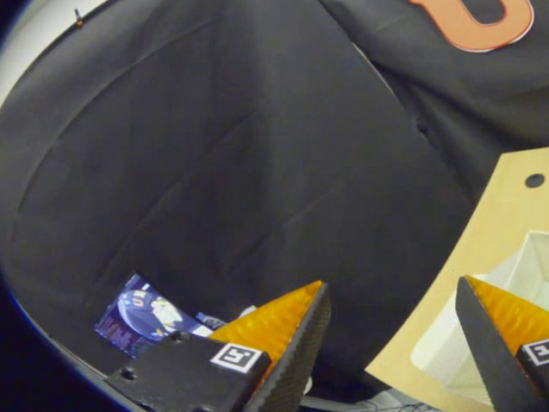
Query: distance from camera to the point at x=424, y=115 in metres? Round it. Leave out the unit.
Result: 0.89
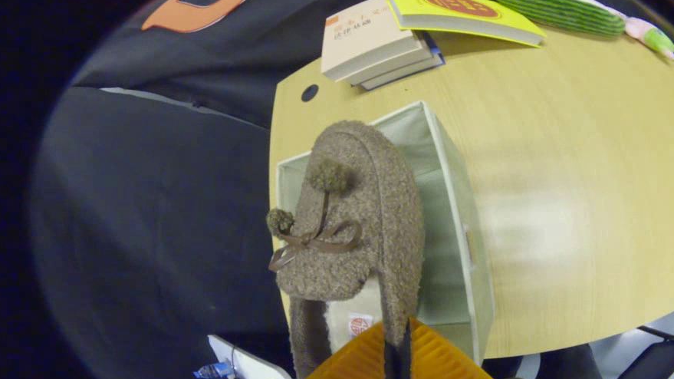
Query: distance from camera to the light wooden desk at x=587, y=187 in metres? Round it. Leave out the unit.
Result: 0.21
